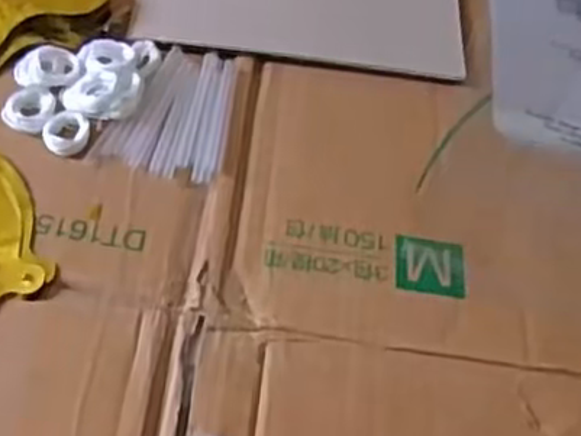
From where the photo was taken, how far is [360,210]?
0.501m

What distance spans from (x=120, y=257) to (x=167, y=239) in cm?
2.5

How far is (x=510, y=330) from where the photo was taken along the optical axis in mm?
464

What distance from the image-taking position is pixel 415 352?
452 millimetres

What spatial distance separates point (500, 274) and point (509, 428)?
0.081 metres

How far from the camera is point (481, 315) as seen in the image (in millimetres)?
468

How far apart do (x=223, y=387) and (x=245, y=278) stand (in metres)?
0.058

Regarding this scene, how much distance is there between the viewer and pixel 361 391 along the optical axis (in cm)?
43.7

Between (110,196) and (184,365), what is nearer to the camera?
(184,365)

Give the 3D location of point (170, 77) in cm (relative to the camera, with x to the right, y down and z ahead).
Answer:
(-6.8, -7.9, 53.0)

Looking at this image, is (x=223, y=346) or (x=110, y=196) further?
(x=110, y=196)

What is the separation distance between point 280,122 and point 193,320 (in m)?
0.138

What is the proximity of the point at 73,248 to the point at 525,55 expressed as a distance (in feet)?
0.996

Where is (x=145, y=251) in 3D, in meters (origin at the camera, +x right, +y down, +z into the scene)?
(-0.072, 0.016, 0.466)

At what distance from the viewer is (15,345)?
42.3 centimetres

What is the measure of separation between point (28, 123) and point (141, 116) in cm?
6.1

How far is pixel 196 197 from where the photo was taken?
48.8 cm

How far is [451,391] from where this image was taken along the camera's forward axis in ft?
1.449

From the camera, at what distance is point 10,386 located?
1.344 feet

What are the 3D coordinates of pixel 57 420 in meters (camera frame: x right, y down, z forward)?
(-0.100, 0.086, 0.404)
